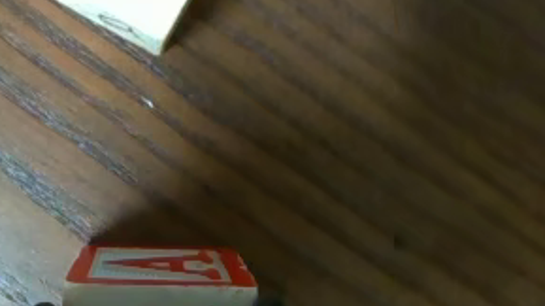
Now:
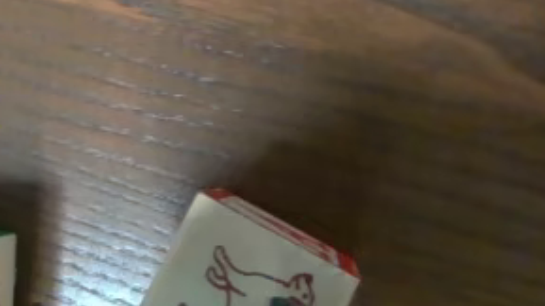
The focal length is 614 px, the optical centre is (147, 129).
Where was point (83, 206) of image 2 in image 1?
out of view
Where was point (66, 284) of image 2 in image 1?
out of view
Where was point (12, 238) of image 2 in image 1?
out of view
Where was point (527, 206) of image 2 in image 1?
out of view
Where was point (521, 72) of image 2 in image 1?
out of view
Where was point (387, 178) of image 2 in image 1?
out of view
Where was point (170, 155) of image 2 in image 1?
out of view
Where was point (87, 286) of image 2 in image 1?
out of view
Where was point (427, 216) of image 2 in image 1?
out of view
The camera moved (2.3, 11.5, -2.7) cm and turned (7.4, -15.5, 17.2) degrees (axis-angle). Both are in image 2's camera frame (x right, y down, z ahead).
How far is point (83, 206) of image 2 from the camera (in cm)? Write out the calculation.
In image 1: out of view, so can't triangulate
Estimated depth ≈ 14.0 cm
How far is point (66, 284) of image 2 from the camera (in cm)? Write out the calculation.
In image 1: out of view, so can't triangulate
Estimated depth ≈ 14.0 cm
